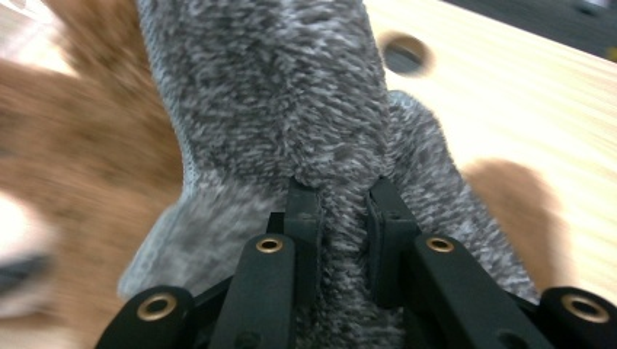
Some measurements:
What's the range from the camera to point column 396, row 277 (cm)?
~7.8 cm
Going by depth from the camera, is point column 301, row 201 the nearer one relative to point column 508, row 224? (Y/N)
Y
Depth of point column 578, row 220 from the viewer (cm)?
~23.9 cm
Give the depth of point column 18, row 149 relative to the camera. Use cm.
~14.6 cm
Depth estimate for point column 274, row 332, please. Use cm.
~4.8 cm
Point column 45, row 189 is how far from the camera (cm)?
~14.3 cm
what is distance between point column 578, row 220 and point column 18, row 149
Use cm.
~35.6 cm
How far is point column 396, row 277 located from point column 508, row 224 (cm)?
~20.3 cm
